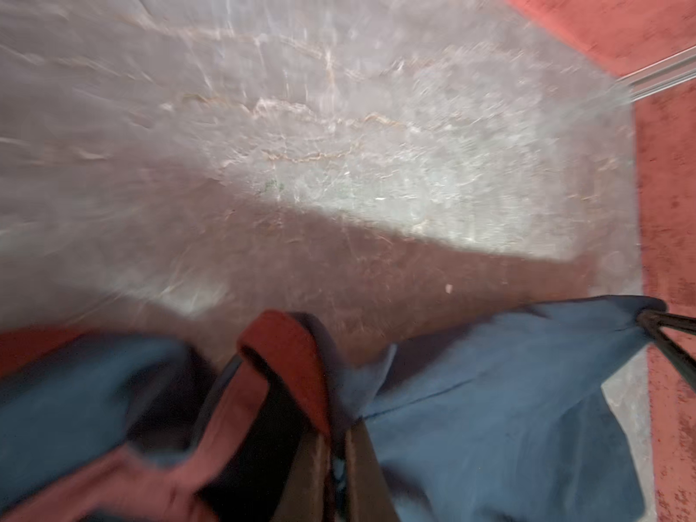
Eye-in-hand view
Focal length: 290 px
Along the viewing direction, how far away is the spot at pixel (396, 195)? In cm, please. Don't use digits. Answer: Twenty-three centimetres
How far is the spot at pixel (139, 310) located from the spot at pixel (662, 390)? In cm, please. Don't use digits. Answer: Seventy-six centimetres
Is the spot at pixel (662, 390) or is the spot at pixel (23, 326) the farther one from the camera? Answer: The spot at pixel (662, 390)
